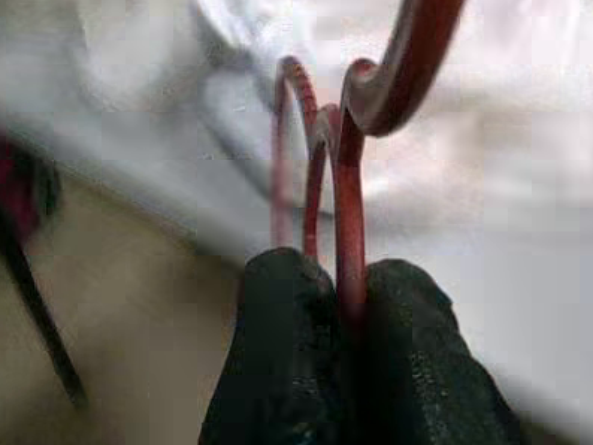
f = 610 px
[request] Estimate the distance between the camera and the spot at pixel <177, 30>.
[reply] About 38.1 centimetres
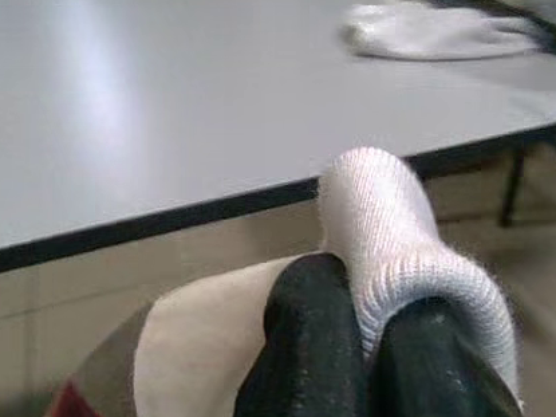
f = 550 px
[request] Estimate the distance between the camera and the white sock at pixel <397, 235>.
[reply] About 7.8 centimetres
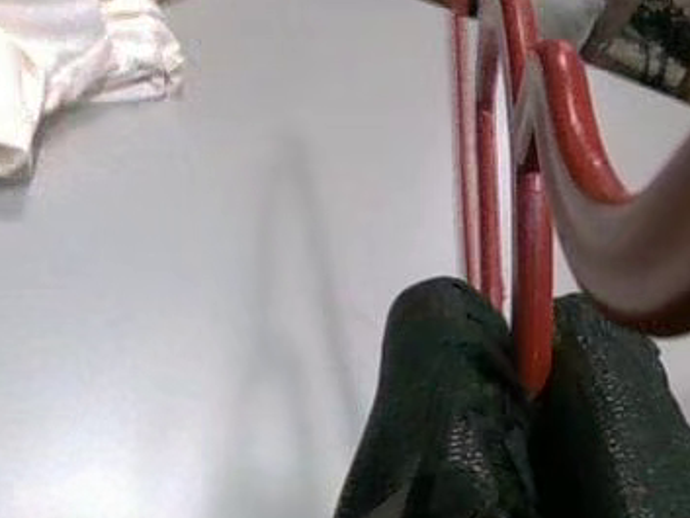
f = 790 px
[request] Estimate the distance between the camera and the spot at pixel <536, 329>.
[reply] About 7.7 centimetres
